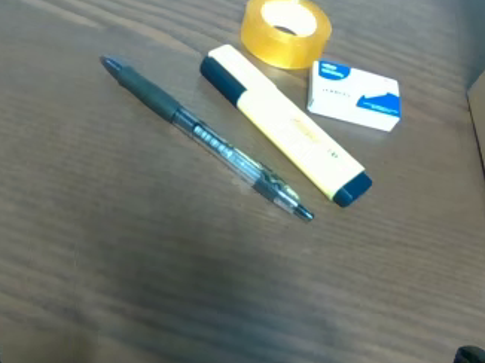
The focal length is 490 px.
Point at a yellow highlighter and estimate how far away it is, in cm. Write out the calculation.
Location: (298, 136)
Edge pixels: (211, 52), (358, 195)
Apparent span = sqrt((358 - 211)^2 + (195 - 52)^2) = 205 px
Physical span ≈ 11.4 cm
Depth = focal length * physical span / apparent span = 490 * 11.4 / 205 = 27.2 cm
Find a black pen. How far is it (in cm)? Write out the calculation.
Location: (159, 101)
Edge pixels: (104, 56), (312, 218)
Apparent span = sqrt((312 - 104)^2 + (218 - 56)^2) = 264 px
Physical span ≈ 14.4 cm
Depth = focal length * physical span / apparent span = 490 * 14.4 / 264 = 26.7 cm
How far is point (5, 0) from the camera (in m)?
0.28
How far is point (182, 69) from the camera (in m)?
0.28
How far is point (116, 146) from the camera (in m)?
0.24
